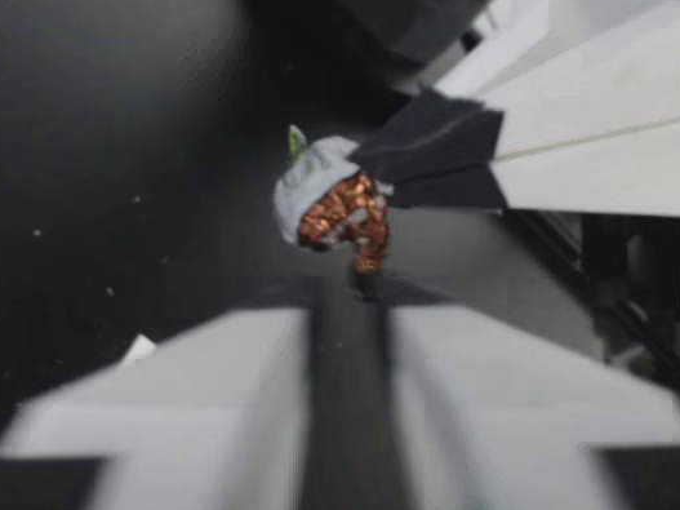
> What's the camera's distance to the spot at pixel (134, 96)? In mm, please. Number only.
419
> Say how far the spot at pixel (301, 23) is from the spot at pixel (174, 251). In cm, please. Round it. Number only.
25
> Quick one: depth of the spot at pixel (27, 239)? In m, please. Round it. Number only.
0.33
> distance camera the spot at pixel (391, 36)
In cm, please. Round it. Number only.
58
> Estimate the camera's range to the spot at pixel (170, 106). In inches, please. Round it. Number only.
17
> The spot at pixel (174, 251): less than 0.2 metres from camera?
no
